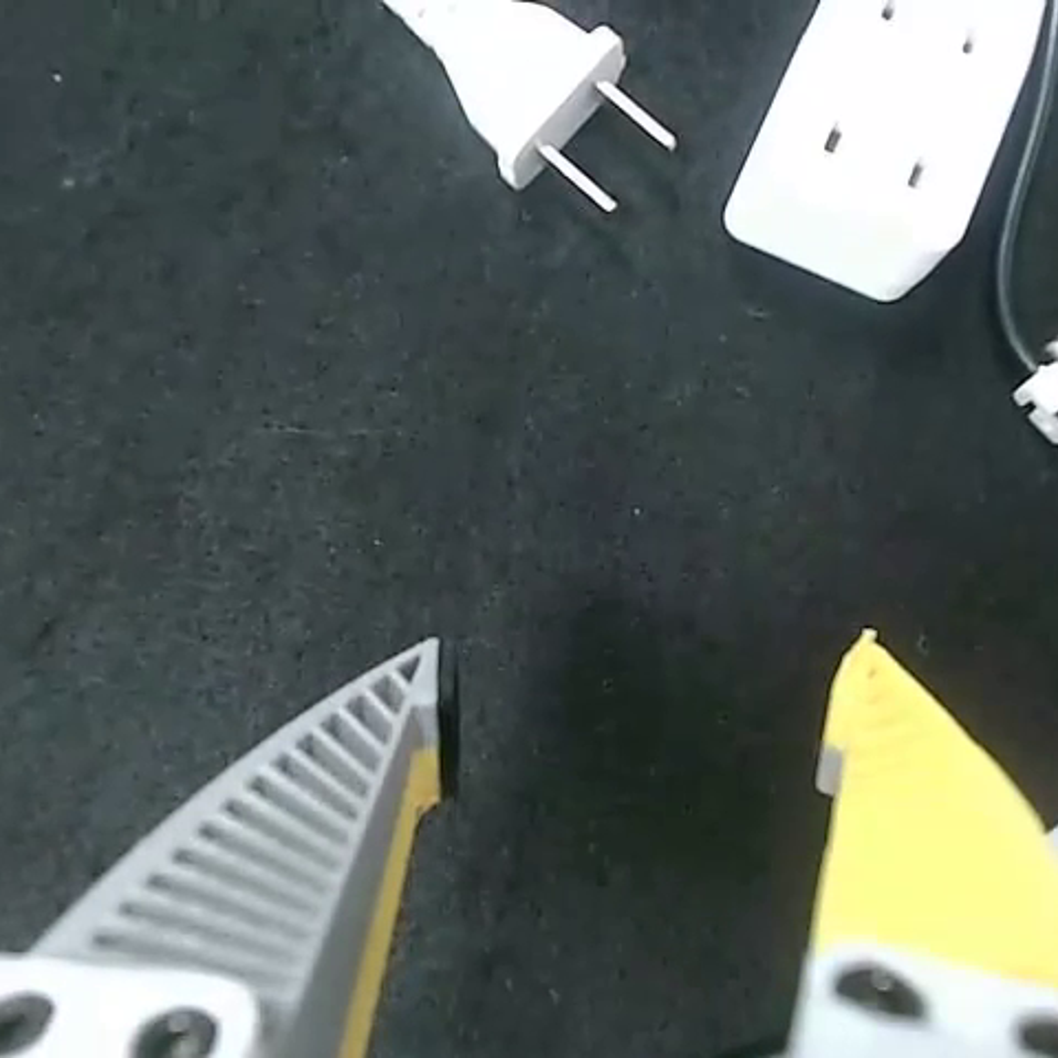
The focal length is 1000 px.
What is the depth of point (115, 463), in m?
0.155
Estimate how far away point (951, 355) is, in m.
0.154
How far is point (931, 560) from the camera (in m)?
0.152
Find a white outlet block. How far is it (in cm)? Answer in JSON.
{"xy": [873, 148], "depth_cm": 13.3}
